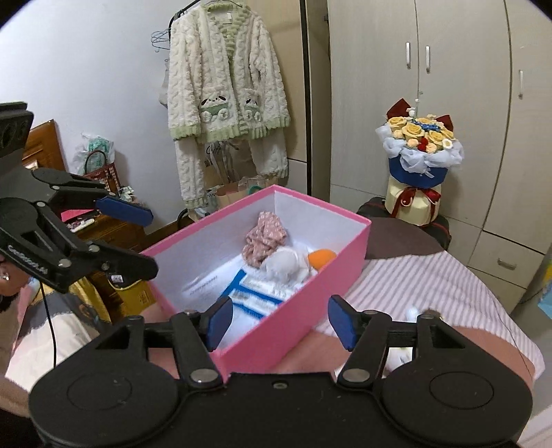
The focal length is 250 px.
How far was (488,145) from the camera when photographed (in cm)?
62.0

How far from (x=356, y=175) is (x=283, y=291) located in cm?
81.0

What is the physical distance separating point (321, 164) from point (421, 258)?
88.6cm

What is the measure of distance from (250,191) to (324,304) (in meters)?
0.94

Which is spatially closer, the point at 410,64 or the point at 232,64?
the point at 410,64

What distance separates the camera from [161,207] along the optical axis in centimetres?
158.3

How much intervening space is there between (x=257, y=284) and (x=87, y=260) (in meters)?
0.28

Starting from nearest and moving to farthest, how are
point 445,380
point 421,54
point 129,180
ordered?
point 445,380 → point 421,54 → point 129,180

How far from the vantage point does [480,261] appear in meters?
0.84

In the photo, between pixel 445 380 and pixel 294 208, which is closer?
pixel 445 380

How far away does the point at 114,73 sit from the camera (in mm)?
957

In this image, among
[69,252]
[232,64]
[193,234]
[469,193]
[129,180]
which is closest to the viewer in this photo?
[69,252]

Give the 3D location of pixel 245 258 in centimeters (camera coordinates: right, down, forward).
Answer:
(-6.0, 2.5, 45.3)

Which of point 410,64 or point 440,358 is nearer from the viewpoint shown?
point 440,358

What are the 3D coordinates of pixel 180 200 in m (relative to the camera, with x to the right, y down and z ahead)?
(-0.683, -0.300, 1.669)

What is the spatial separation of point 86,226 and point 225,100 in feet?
2.72

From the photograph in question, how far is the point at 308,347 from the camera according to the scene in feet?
1.06

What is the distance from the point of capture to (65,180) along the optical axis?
6.61 inches

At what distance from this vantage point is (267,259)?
1.360 feet

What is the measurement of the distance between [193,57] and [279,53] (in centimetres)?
46.0

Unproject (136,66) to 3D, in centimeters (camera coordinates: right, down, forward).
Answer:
(-80.6, -100.6, 102.3)

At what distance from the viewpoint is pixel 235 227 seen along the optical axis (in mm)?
441

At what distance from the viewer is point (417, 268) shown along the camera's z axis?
42.3 cm
